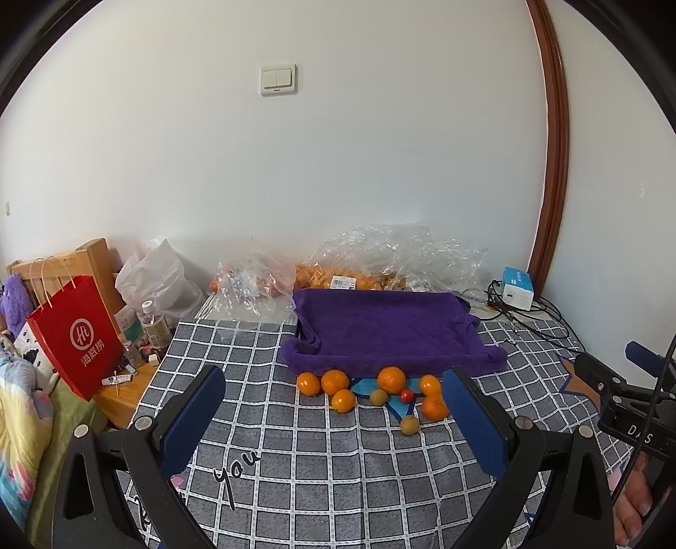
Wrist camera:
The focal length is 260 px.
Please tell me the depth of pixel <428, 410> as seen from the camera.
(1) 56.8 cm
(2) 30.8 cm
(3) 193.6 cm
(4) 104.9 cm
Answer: 2
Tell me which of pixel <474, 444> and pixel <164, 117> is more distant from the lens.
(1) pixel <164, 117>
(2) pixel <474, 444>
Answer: 1
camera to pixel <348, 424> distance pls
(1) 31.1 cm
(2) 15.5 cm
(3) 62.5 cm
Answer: 1
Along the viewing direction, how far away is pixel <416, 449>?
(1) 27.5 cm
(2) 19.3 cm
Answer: 1
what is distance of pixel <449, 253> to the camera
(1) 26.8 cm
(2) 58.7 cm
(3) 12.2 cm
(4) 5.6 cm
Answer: 2
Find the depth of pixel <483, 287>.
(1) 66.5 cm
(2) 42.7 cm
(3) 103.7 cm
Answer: 1
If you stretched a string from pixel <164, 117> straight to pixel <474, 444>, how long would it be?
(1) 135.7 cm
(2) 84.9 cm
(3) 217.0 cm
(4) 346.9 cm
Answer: 2
